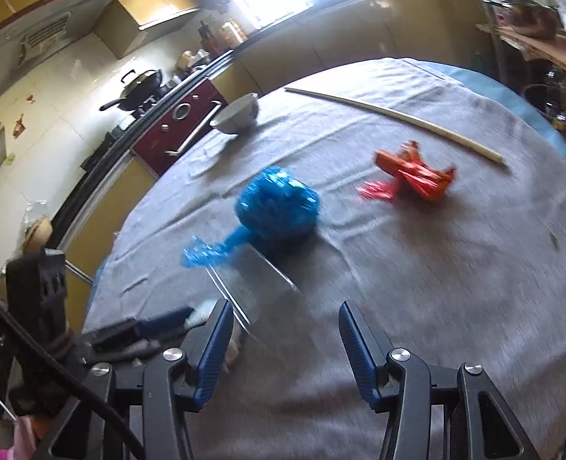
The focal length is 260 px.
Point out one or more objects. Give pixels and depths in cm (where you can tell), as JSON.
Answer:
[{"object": "white wad", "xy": [203, 311]}, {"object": "blue bag", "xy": [278, 204], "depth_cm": 20.4}, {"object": "clear tray", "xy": [253, 289]}]

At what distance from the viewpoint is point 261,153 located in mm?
404

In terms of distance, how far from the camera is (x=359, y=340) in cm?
8.8

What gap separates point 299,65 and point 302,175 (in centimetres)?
127.9

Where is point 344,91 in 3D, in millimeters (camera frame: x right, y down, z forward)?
(111, -251, 407)

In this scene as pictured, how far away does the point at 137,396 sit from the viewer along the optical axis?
0.060m

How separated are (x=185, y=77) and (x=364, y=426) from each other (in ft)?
6.521

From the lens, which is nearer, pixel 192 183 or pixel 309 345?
pixel 309 345

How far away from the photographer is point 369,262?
0.612ft

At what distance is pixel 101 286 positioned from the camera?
1.514 ft

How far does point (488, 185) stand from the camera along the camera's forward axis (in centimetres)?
16.1

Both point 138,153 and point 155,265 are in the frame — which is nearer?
point 155,265

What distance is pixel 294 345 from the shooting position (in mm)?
176

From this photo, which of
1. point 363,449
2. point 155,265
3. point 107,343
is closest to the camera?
point 363,449

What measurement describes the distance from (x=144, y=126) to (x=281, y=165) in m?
0.723

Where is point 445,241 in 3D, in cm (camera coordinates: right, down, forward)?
(11.8, 0.8, 16.0)

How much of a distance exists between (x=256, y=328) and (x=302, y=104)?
0.422m

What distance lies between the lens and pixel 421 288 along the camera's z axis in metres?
0.151
